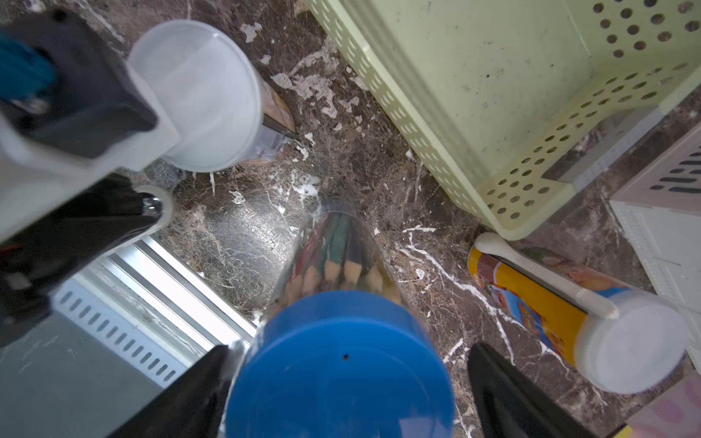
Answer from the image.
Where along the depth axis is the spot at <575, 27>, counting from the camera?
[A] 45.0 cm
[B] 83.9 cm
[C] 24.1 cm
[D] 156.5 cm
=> C
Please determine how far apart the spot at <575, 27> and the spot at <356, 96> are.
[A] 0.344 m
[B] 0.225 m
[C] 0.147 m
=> B
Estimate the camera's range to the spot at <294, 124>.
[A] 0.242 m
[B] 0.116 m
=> A
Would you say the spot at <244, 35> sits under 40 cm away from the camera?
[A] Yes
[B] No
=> A
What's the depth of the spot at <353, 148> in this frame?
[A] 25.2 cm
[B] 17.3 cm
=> A
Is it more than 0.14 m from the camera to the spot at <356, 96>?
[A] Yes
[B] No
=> A
